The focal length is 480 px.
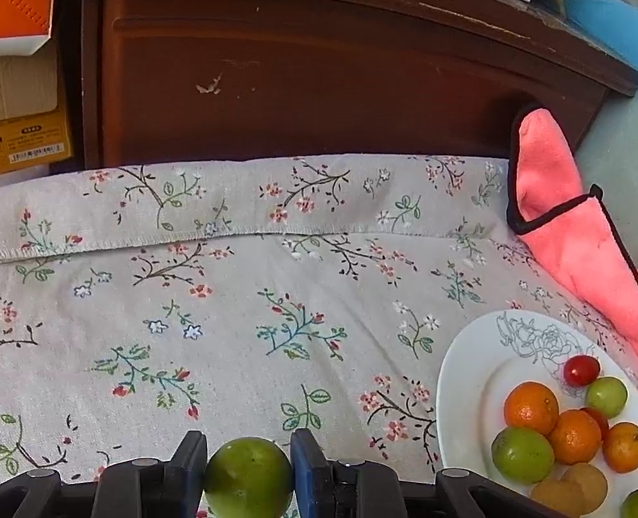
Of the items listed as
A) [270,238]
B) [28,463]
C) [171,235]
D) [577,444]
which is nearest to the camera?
[28,463]

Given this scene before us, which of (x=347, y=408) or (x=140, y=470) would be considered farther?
(x=347, y=408)

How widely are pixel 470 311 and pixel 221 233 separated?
17.4 cm

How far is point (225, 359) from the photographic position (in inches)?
9.15

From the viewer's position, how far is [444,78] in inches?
13.08

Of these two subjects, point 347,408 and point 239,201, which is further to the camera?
point 239,201

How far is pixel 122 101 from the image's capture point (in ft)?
0.860

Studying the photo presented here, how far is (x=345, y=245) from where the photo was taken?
0.329 m

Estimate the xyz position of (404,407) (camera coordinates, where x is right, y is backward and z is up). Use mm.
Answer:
(47, -241, -76)

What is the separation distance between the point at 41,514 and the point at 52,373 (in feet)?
0.508

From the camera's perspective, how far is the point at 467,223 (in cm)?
37.9

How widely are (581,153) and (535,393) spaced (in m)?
0.349

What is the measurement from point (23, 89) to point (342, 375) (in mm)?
341

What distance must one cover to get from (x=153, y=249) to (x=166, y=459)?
0.134 metres

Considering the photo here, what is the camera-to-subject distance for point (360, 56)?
0.973 ft

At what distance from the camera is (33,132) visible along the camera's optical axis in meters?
0.381

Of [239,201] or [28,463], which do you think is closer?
[28,463]

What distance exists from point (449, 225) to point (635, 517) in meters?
0.252

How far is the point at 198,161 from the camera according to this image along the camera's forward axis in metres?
0.290

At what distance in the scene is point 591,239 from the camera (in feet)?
1.280

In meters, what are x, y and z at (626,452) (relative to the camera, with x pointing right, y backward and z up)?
(0.196, -0.235, -0.109)

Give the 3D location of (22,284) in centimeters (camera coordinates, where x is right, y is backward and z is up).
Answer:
(-16.4, -22.9, -1.0)

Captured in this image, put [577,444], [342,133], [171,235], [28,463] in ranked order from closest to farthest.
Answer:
[28,463] → [577,444] → [171,235] → [342,133]
